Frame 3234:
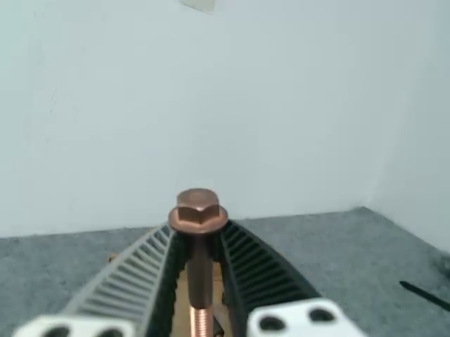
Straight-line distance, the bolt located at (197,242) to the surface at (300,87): 24.7 inches.
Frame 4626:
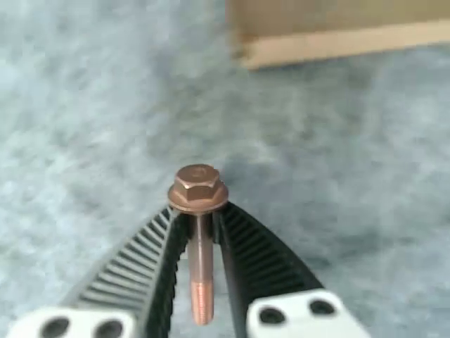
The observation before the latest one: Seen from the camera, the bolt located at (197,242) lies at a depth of 4.6 inches.
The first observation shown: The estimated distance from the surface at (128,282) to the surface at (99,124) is 19.8 inches.
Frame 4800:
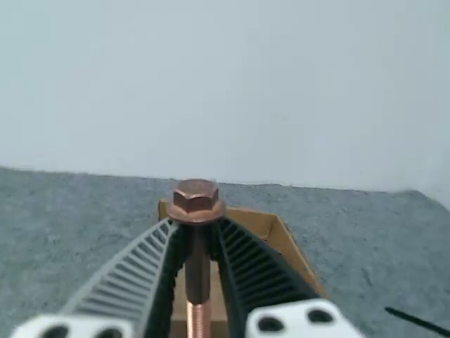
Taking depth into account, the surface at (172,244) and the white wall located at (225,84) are 20.3 inches apart.
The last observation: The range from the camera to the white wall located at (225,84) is 23.1 inches.
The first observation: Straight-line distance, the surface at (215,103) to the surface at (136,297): 22.1 inches.
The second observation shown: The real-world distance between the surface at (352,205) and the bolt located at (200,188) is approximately 2.6 inches.
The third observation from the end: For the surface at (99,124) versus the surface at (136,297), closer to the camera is the surface at (136,297).
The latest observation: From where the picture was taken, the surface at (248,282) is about 3.4 inches away.
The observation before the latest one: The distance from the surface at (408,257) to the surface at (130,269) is 4.7 inches.
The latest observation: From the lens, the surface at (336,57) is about 23.9 inches away.
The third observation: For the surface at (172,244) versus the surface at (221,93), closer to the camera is the surface at (172,244).
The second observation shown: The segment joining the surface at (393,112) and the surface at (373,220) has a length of 1.8 inches.
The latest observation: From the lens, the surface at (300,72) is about 24.0 inches away.
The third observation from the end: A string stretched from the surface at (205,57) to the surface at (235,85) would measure 3.8 inches.
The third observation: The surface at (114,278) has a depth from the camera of 3.4 inches.
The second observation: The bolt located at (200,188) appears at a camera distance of 4.1 inches.
